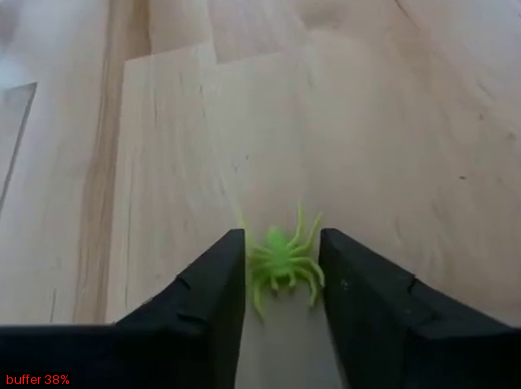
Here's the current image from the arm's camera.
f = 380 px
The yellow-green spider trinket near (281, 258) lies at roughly 0.11 metres from the camera.
